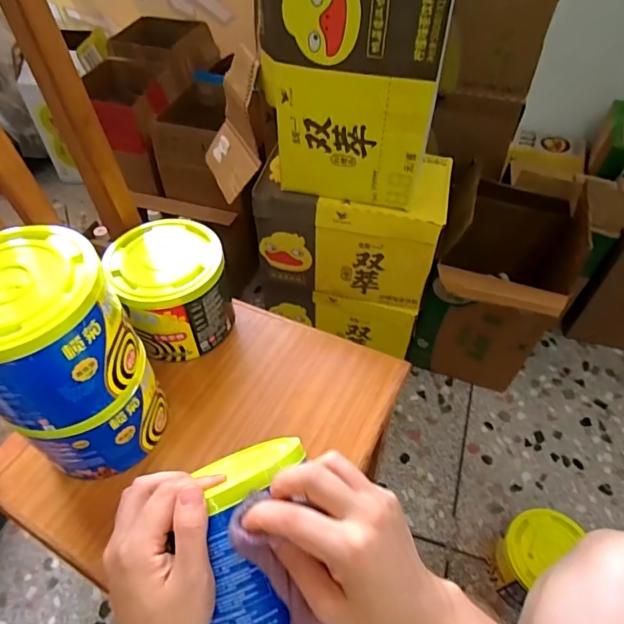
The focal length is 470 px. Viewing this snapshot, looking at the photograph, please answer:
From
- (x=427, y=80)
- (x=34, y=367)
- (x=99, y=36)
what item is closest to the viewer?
(x=34, y=367)

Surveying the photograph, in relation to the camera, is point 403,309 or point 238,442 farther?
point 403,309

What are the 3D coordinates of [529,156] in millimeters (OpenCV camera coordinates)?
(527, -376, 1150)

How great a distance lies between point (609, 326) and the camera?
1076mm

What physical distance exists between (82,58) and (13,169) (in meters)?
1.005

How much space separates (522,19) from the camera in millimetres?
837

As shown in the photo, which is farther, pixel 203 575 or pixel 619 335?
pixel 619 335

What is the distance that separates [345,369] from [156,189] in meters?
0.732

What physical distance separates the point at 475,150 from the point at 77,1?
1.176m

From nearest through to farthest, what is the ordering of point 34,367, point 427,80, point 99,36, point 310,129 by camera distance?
point 34,367 → point 427,80 → point 310,129 → point 99,36

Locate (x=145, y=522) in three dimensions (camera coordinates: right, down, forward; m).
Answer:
(-0.106, 0.134, 0.301)

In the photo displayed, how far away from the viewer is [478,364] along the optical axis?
0.998m

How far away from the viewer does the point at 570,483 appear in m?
0.922

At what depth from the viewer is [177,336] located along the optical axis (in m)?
0.561

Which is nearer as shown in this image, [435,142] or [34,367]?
[34,367]

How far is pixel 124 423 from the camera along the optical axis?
45.7 cm

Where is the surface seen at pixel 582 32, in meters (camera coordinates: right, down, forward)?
(0.722, -0.747, 1.266)

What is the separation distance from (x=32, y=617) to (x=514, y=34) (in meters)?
1.299

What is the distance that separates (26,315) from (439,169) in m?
0.684

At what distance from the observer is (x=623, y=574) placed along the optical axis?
1.322ft

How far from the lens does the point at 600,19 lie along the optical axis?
1.209m

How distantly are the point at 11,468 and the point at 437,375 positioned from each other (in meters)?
0.820

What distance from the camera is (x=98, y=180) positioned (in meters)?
0.541
